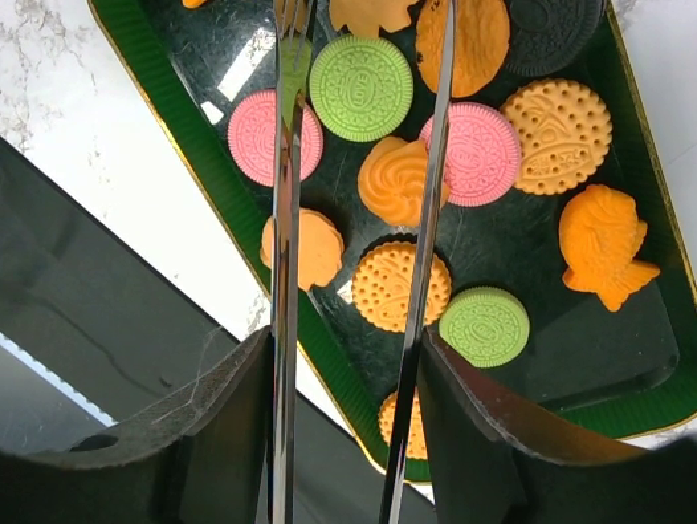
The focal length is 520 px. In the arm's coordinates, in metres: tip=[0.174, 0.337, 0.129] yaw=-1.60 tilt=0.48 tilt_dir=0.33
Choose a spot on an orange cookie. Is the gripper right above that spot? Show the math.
Orange cookie: pixel (482, 28)
Going straight down, the gripper lands at: (387, 220)
Error right in the picture ≈ 0.037 m
Error up in the picture ≈ 0.085 m
Picture right, in the arm's axes = (cos(yaw), sin(yaw)) = (cos(-1.60), sin(-1.60)) = (-0.029, -1.000)
Picture up, in the arm's axes = (-sin(yaw), cos(yaw)) = (1.000, -0.029)
Move = error right * picture right + error up * picture up = 0.037 * (-0.029, -1.000) + 0.085 * (1.000, -0.029) = (0.084, -0.039) m
Target = tip + move = (0.174, 0.337) + (0.084, -0.039) = (0.258, 0.298) m
Length of the move = sqrt(0.084^2 + (-0.039)^2) = 0.093 m
Lined up (within 0.02 m)? 0.093 >= 0.02, so no
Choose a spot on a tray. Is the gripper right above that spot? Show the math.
Tray: pixel (634, 370)
Going straight down, the gripper lands at: (387, 220)
Error right in the picture ≈ 0.129 m
Error up in the picture ≈ -0.075 m
Picture right, in the arm's axes = (cos(yaw), sin(yaw)) = (cos(-1.60), sin(-1.60)) = (-0.029, -1.000)
Picture up, in the arm's axes = (-sin(yaw), cos(yaw)) = (1.000, -0.029)
Move = error right * picture right + error up * picture up = 0.129 * (-0.029, -1.000) + (-0.075) * (1.000, -0.029) = (-0.079, -0.127) m
Target = tip + move = (0.174, 0.337) + (-0.079, -0.127) = (0.095, 0.210) m
Length of the move = sqrt((-0.079)^2 + (-0.127)^2) = 0.150 m
Lined up (within 0.02 m)? 0.150 >= 0.02, so no
